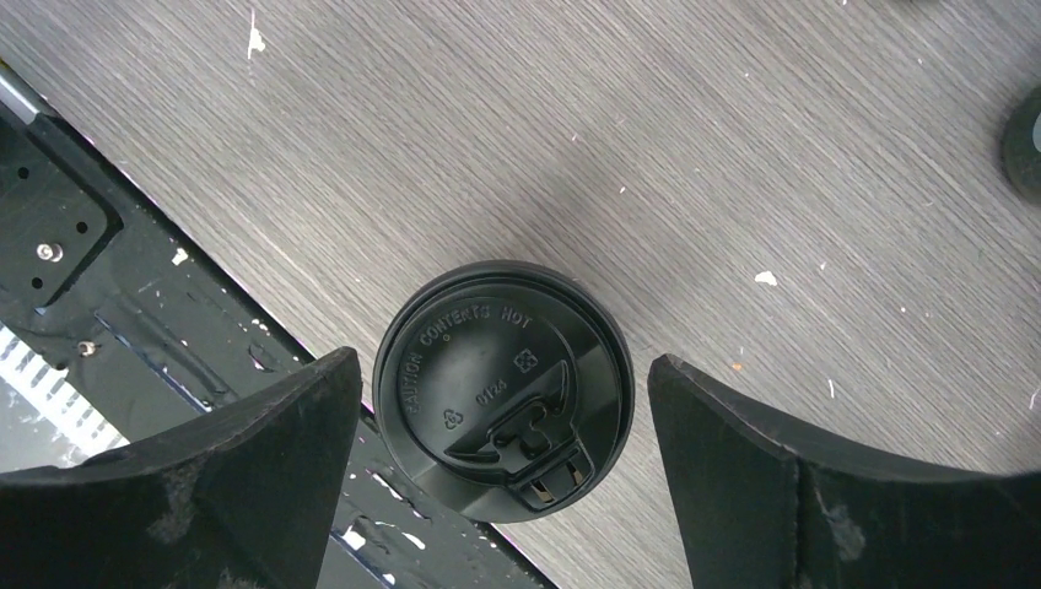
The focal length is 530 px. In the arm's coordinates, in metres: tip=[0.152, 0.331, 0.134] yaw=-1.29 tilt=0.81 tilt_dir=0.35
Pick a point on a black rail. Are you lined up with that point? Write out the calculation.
Black rail: pixel (75, 221)
Spot straight below the gripper: (509, 353)
Error right in the picture ≈ -0.233 m
Error up in the picture ≈ 0.053 m
Picture right, in the arm's axes = (cos(yaw), sin(yaw)) = (cos(-1.29), sin(-1.29)) = (0.277, -0.961)
Picture up, in the arm's axes = (-sin(yaw), cos(yaw)) = (0.961, 0.277)
Move = error right × picture right + error up × picture up = -0.233 × (0.277, -0.961) + 0.053 × (0.961, 0.277) = (-0.014, 0.239) m
Target = tip + move = (0.152, 0.331) + (-0.014, 0.239) = (0.138, 0.570) m
Distance to move = √((-0.014)² + 0.239²) = 0.239 m
Lined up (within 0.02 m)? 0.239 ≥ 0.02, so no
